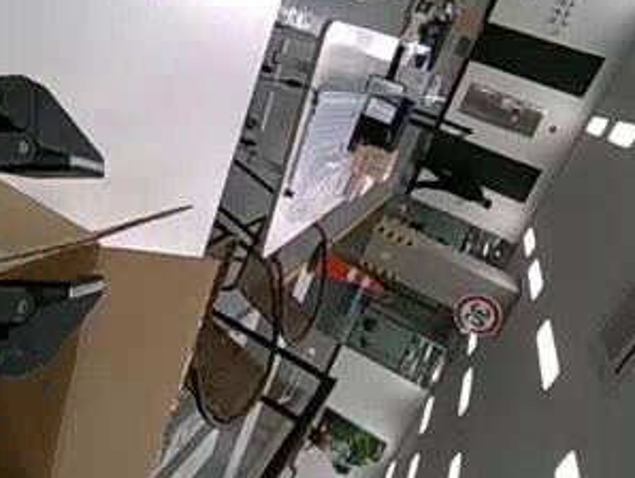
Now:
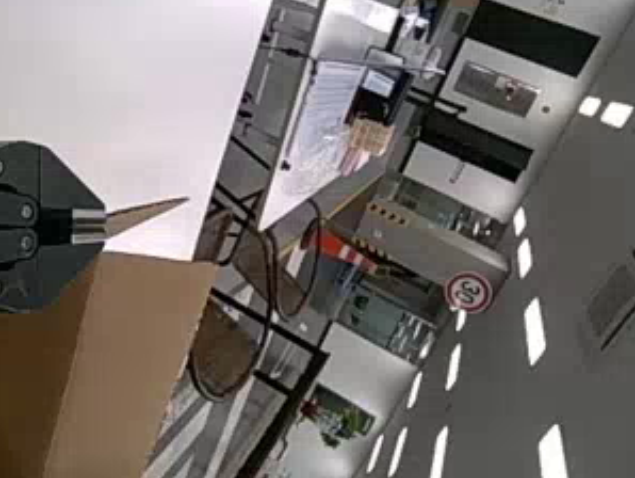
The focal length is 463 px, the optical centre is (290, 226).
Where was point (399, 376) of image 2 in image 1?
[411, 401]
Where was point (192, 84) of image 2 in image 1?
[191, 123]
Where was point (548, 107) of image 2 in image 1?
[555, 127]
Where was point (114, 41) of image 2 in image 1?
[114, 88]
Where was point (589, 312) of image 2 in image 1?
[602, 335]
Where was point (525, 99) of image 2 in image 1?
[531, 119]
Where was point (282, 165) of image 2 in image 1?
[285, 192]
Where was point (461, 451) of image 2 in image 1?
[475, 477]
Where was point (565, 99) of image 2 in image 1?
[572, 119]
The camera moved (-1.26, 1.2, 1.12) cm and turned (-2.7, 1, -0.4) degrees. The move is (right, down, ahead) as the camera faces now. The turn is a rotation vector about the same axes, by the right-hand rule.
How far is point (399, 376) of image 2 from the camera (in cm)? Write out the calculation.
Match in image 1: (411, 401)
Lens distortion: small
With the camera's turn undone = (411, 401) rotated by (2.7, -1, 0.4) degrees = (399, 377)
Disparity in y = 377 − 376 = 1 px, too small to triangulate
Depth ≈ 951.9 cm
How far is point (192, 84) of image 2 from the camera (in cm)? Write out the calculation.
Match in image 1: (191, 123)
Lens distortion: small
With the camera's turn undone = (191, 123) rotated by (2.7, -1, 0.4) degrees = (182, 99)
Disparity in y = 99 − 84 = 15 px
Pixels from centre = 99 − 226 = -127 px
Depth = (focal length × move down − pixels from centre × move ahead) ÷ disparity = (463 × 1.2 − (-127) × 1.12) ÷ 15 = (555.6 − (-142.24)) ÷ 15 = 697.84 ÷ 15 = 46.5 cm
